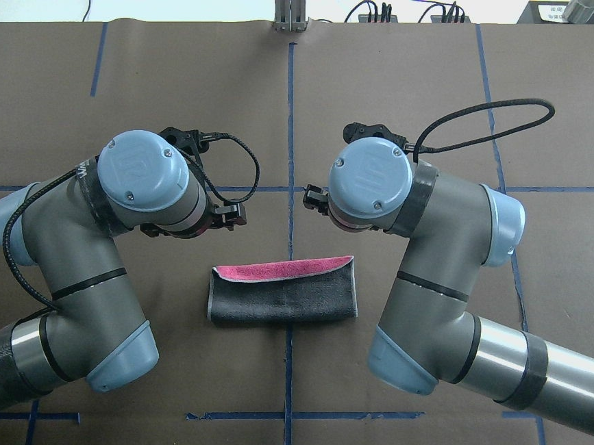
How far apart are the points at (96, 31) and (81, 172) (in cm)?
71.1
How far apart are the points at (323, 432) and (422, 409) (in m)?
0.162
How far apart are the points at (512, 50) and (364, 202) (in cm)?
79.0
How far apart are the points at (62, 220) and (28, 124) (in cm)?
60.6
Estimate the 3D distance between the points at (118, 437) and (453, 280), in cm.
57.3
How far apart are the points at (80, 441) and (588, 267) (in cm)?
89.8
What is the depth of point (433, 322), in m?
0.461
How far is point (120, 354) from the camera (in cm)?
47.1
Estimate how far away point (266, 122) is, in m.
0.946
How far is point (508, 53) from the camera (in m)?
1.018
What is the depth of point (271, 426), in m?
0.751
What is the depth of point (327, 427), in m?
0.746
